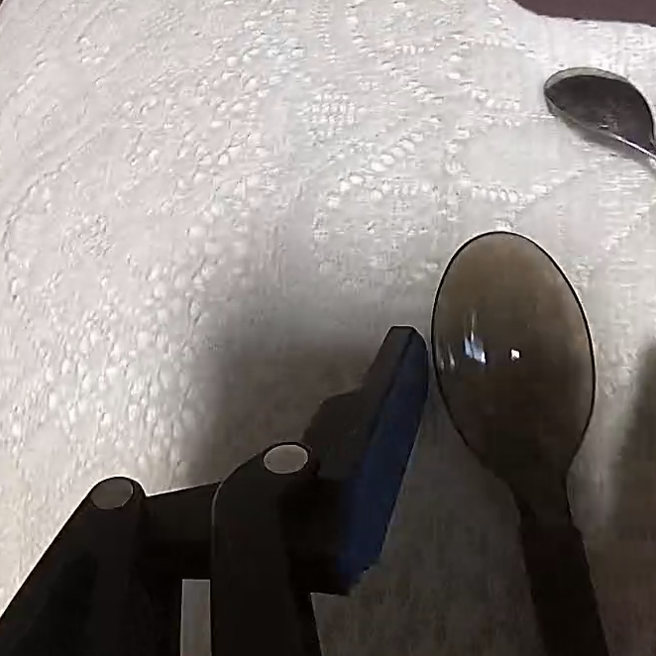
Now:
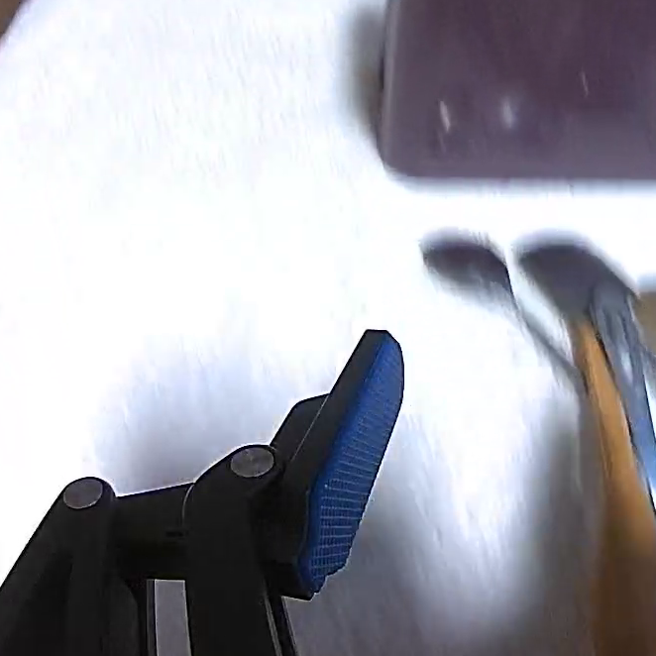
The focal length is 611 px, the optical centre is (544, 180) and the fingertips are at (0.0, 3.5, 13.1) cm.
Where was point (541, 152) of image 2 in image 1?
out of view
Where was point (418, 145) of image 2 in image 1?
out of view
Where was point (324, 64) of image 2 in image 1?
out of view
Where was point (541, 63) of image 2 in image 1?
out of view
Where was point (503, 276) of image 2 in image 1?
[647, 126]
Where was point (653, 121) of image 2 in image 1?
out of view
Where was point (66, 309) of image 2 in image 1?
[119, 160]
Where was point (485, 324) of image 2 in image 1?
[622, 178]
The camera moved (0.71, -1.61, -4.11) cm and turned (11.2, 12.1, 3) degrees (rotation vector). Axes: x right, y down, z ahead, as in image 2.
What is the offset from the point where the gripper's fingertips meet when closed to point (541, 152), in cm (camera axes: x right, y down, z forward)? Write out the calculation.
Same point in image 1: out of view, so can't triangulate
Estimated depth ≈ 22.6 cm
Right of the camera = (x - centre x) × depth / focal length = (541 - 544) × 22.6 / 611 = -0.1 cm
Down from the camera = (y - centre y) × depth / focal length = (152 - 180) × 22.6 / 611 = -1.0 cm
Offset = (right, down, depth) - fingertips = (-0.1, -1.0, 22.6) - (0.0, 3.5, 13.1) = (-0.1, -4.5, 9.5) cm
Between the fingers? no
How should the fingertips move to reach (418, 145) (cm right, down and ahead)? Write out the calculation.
Same point in image 1: out of view, so can't triangulate
Estimated depth ≈ 21.2 cm
Right of the camera = (x - centre x) × depth / focal length = (418 - 544) × 21.2 / 611 = -4.4 cm
Down from the camera = (y - centre y) × depth / focal length = (145 - 180) × 21.2 / 611 = -1.2 cm
Offset = (right, down, depth) - fingertips = (-4.4, -1.2, 21.2) - (0.0, 3.5, 13.1) = (-4.4, -4.7, 8.1) cm
Between the fingers? no
